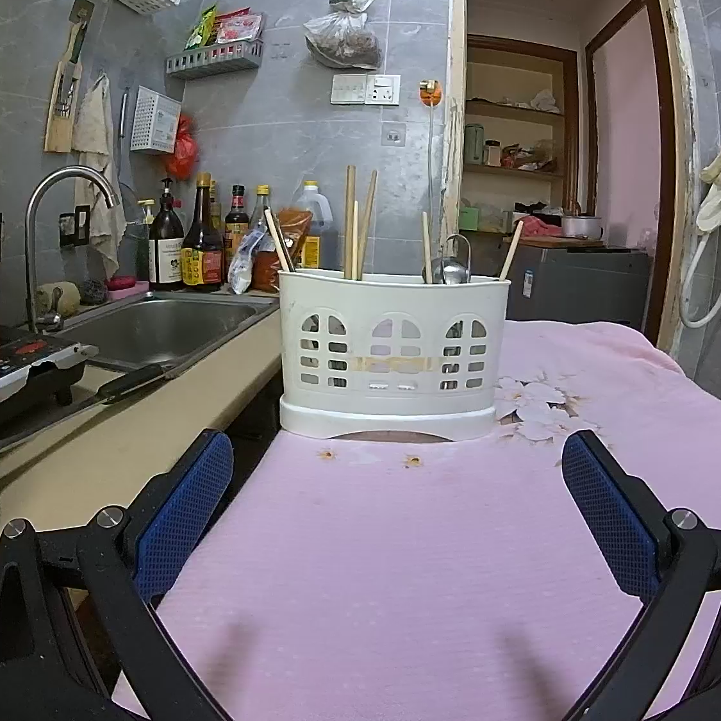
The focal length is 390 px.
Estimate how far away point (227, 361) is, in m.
0.433
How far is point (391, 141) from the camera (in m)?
0.903
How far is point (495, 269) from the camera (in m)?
2.238
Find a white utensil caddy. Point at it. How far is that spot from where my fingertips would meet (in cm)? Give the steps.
Where the fingertips would meet: at (393, 422), depth ~ 13.1 cm
White utensil caddy: at (379, 352), depth ~ 29.0 cm
Ahead = object depth - fingertip depth = 29.0 - 13.1 = 15.9 cm
Right of the fingertips ~ -1.1 cm
Down from the fingertips ~ -1.1 cm
Total distance = sqrt(ahead**2 + right**2 + down**2) = sqrt(15.9**2 + (-1.1)**2 + (-1.1)**2) = 16.0 cm
